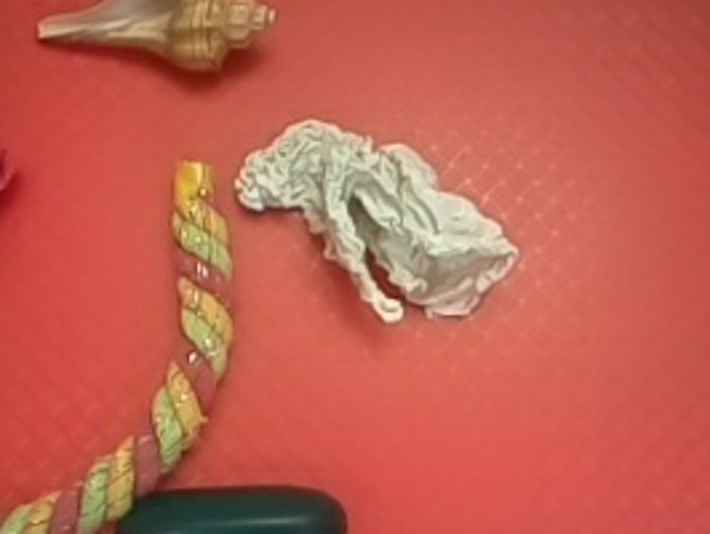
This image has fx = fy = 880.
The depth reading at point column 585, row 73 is thirty-one centimetres.
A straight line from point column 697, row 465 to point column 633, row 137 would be eleven centimetres long.
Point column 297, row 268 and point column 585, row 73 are twelve centimetres apart.
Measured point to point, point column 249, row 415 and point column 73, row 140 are eleven centimetres apart.
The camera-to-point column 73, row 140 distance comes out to thirty-one centimetres.
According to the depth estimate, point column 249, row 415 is twenty-nine centimetres from the camera.
